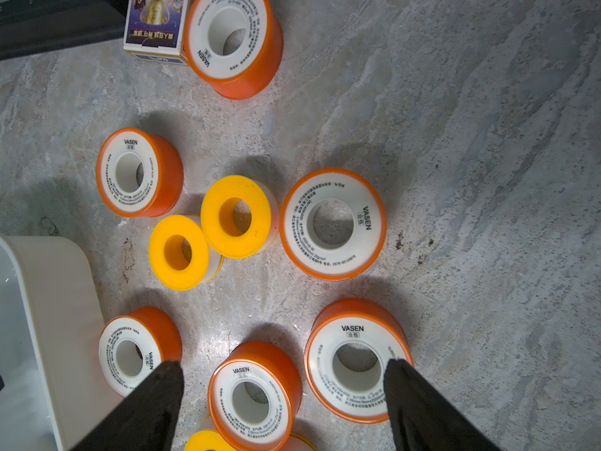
Select the object farther from the gripper's fingertips: the yellow roll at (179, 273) or the round orange spool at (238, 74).
A) the yellow roll
B) the round orange spool
B) the round orange spool
Does a forward move of 66 millimetres leave the gripper's fingertips short of the sealing tape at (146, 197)?
A) Yes
B) No
A) Yes
Horizontally, is the gripper on the left of the sealing tape?
A) Yes
B) No
B) No
Within the camera frame, is the yellow roll situated up or down from the sealing tape?
A) up
B) down
B) down
